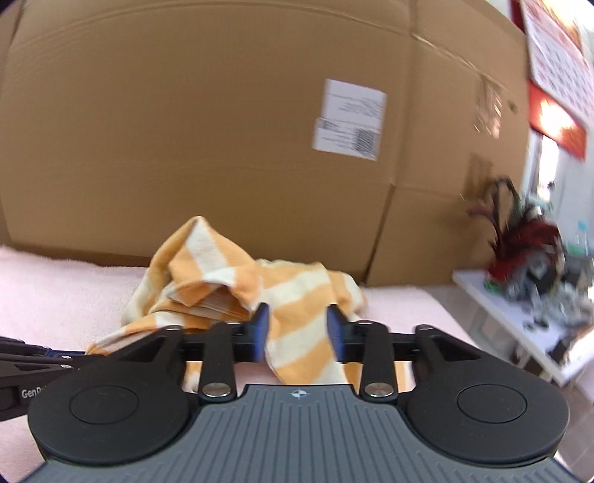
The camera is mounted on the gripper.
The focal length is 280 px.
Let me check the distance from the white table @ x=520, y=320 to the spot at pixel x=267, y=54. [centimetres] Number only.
50.8
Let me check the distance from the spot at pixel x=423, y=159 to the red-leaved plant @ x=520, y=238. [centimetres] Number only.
20.7
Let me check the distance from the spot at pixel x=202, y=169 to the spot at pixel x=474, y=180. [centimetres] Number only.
41.8
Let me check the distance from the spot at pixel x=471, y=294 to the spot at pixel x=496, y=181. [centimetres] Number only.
20.7
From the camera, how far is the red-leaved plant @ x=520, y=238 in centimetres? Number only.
33.5
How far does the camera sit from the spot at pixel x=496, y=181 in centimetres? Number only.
39.3
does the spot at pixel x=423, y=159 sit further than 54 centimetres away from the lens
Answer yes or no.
No.
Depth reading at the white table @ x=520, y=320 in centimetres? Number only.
30.9
